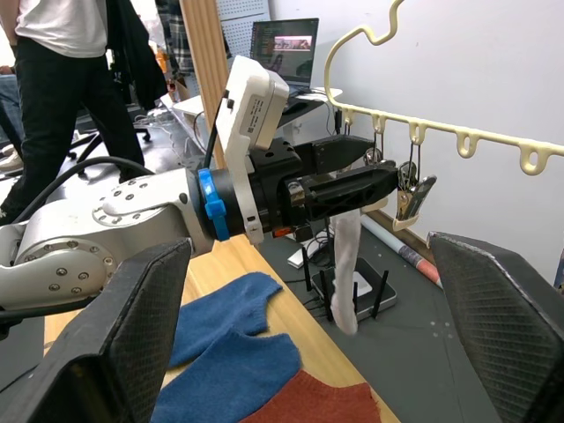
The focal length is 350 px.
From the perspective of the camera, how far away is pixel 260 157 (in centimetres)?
21.8

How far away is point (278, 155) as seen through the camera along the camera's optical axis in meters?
0.218

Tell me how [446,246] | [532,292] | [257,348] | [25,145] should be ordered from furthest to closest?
[25,145]
[257,348]
[446,246]
[532,292]

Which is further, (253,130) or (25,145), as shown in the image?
(25,145)

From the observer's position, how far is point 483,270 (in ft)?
0.256

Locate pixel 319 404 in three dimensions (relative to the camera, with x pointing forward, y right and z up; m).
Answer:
(0.310, 0.034, -0.177)

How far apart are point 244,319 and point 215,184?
0.231 meters

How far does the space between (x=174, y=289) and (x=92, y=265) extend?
132 mm

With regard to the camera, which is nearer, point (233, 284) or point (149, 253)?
point (149, 253)

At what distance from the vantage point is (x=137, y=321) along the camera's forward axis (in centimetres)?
6.8

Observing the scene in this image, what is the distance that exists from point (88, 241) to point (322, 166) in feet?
0.524

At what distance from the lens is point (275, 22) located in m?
1.279

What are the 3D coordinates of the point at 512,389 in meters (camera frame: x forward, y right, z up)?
(0.068, 0.046, -0.036)

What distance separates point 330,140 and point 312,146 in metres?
0.014

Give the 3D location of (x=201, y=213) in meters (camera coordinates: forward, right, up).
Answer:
(0.221, -0.052, -0.003)

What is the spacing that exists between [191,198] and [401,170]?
135mm

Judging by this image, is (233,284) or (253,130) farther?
(233,284)

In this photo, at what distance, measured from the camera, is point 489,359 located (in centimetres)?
7.6

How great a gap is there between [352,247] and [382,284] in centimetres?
79.1

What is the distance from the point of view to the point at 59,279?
0.192m

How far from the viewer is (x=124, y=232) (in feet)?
0.633

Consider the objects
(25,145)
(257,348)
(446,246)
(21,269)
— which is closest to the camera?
(446,246)

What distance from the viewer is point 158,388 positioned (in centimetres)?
7.8
